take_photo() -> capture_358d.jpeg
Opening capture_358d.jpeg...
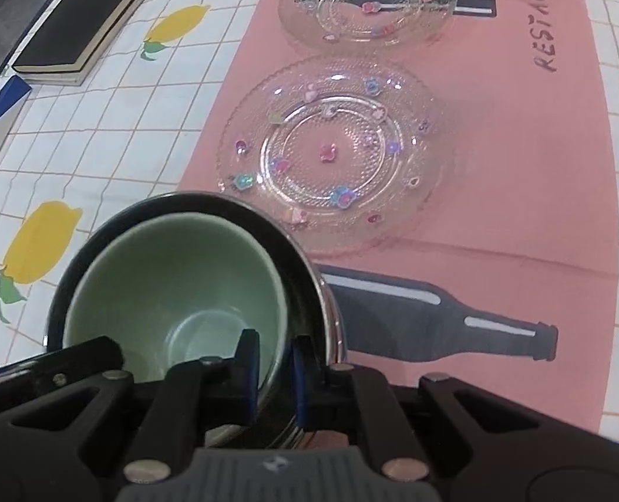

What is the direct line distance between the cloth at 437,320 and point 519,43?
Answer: ~21.8 cm.
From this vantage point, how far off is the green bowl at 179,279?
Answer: ~18.2 cm.
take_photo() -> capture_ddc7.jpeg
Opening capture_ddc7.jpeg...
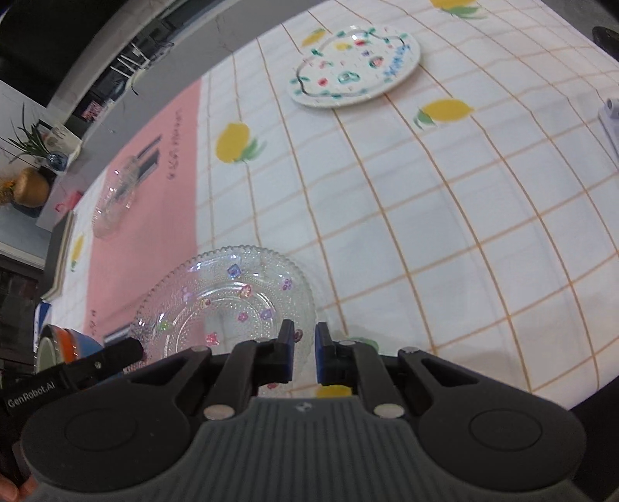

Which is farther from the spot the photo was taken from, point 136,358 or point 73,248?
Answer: Point 73,248.
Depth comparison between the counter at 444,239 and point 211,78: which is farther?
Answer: Point 211,78.
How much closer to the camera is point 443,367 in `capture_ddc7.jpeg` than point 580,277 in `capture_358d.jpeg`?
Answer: 14.3 cm.
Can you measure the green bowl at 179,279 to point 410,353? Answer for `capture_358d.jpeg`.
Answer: ~12.8 cm.
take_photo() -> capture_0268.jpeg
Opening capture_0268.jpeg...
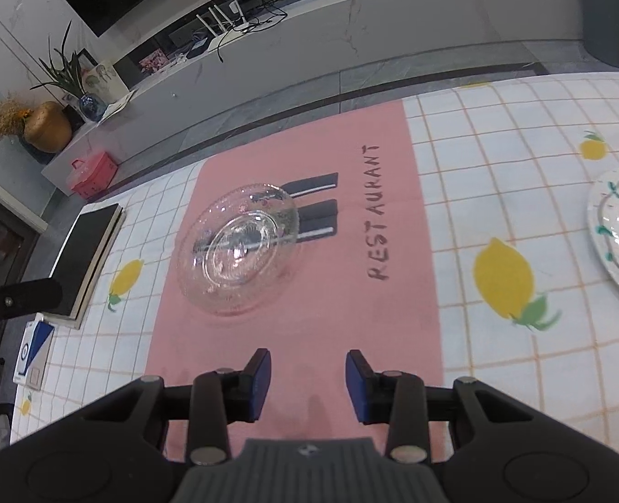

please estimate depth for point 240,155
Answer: ~46.5 cm.
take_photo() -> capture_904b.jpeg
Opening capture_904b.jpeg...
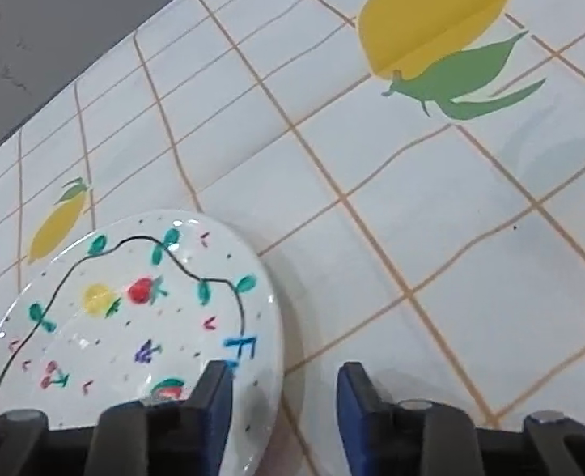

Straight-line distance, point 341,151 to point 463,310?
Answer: ~8.5 cm.
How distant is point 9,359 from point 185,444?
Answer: ~17.8 cm.
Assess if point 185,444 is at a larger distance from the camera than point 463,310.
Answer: No.
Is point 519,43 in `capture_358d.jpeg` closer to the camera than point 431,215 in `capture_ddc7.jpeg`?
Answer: No.
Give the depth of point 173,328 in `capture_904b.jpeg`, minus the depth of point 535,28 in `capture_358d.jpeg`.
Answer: -7.0 cm.
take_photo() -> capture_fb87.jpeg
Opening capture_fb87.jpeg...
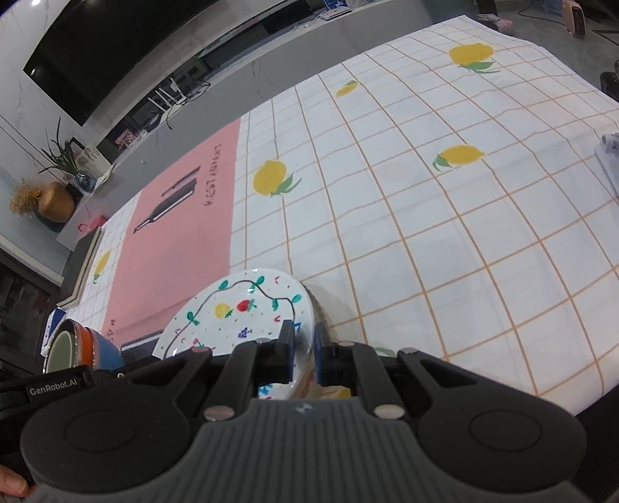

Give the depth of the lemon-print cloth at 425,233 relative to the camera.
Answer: ~21.4 cm.
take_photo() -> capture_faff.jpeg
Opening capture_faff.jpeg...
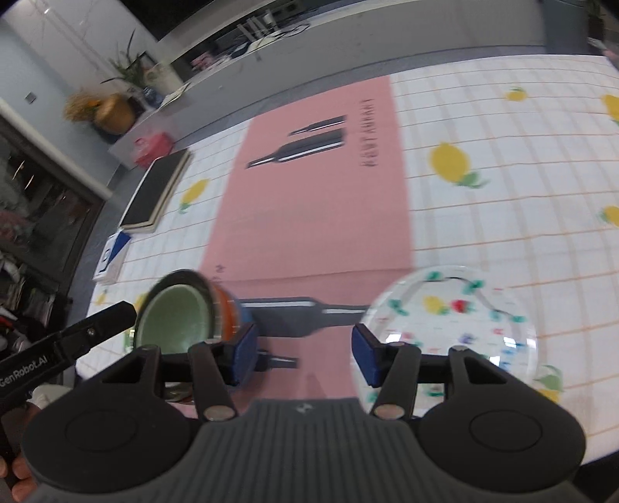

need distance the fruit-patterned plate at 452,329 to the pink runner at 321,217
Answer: ~20.6 cm.
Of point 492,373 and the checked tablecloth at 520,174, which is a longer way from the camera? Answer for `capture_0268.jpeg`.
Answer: The checked tablecloth at 520,174.
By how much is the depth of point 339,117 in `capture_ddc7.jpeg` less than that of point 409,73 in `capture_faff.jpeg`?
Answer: 17.8 cm.
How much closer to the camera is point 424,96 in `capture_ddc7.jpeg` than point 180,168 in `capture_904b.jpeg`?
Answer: 6.2 cm.
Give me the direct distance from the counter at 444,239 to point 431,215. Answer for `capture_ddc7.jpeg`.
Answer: ~2.0 cm.
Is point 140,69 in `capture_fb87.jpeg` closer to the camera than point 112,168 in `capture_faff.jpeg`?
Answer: Yes.
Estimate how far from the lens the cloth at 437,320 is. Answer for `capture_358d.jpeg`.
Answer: ~23.3 cm.
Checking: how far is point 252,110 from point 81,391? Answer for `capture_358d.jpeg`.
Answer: ~27.5 cm.
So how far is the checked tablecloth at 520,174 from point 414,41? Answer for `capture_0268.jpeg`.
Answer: ~118.8 cm.
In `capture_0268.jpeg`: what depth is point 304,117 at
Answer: ~120.9 cm.
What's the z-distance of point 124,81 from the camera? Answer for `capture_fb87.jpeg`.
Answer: ~128.4 cm.
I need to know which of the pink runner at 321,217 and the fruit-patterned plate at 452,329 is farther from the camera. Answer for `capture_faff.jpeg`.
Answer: The pink runner.
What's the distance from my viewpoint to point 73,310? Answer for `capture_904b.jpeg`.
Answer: ~24.1 cm.
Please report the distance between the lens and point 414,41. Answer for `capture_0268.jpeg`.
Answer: ~114.6 cm.
